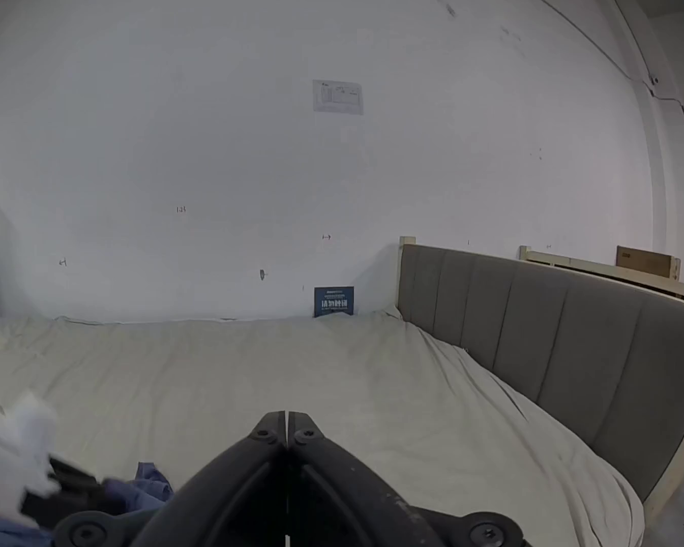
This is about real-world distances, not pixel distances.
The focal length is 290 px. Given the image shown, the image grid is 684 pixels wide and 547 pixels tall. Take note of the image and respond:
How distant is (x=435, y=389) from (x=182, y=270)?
103.9 centimetres

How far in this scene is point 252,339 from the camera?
891mm

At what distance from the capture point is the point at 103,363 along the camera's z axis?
58.6 cm

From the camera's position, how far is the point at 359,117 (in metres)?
1.189

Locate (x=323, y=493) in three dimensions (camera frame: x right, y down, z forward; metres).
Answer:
(-0.003, 0.057, 0.061)

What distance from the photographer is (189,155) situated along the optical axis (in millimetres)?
1025

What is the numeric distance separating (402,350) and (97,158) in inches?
57.28

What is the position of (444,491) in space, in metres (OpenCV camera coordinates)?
(0.167, 0.314, 0.333)

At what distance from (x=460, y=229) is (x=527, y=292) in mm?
901

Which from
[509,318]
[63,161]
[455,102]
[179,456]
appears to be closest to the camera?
[179,456]

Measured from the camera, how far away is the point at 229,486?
5.5 cm

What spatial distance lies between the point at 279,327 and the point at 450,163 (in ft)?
3.672

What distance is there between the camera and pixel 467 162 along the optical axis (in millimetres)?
1361

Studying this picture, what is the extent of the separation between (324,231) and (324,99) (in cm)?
59.4

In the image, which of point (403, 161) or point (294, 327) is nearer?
point (294, 327)

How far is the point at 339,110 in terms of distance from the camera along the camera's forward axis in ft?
3.813

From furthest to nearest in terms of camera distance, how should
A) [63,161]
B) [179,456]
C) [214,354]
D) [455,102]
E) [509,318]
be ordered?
[455,102], [63,161], [214,354], [509,318], [179,456]

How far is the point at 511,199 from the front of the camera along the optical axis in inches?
57.67

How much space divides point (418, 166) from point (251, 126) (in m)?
0.768

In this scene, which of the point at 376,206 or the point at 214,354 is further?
the point at 376,206

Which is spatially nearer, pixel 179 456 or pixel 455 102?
pixel 179 456

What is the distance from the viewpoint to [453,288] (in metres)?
0.835

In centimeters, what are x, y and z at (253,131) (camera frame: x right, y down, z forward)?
(-35.2, -60.1, 108.2)
